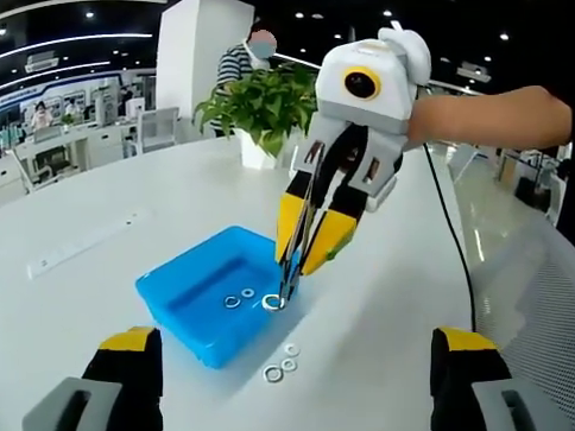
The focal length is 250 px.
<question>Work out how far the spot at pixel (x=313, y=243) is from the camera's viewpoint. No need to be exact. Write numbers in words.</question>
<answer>sixteen centimetres</answer>
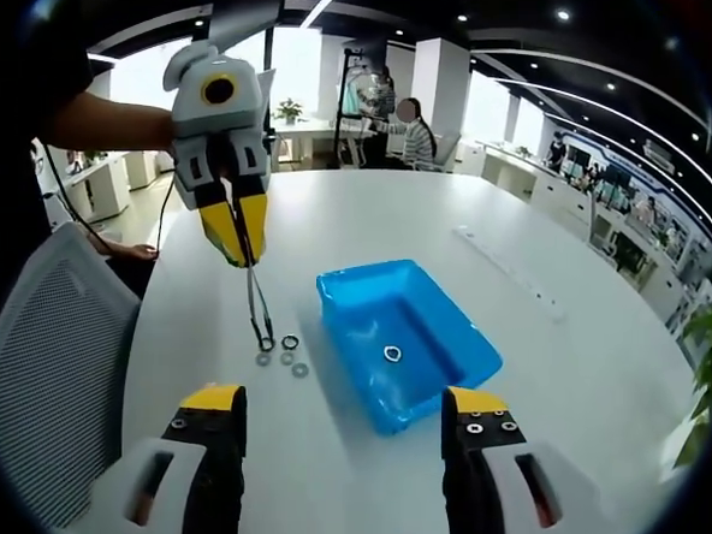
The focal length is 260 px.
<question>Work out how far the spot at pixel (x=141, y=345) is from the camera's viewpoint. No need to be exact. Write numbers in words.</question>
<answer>twenty centimetres</answer>
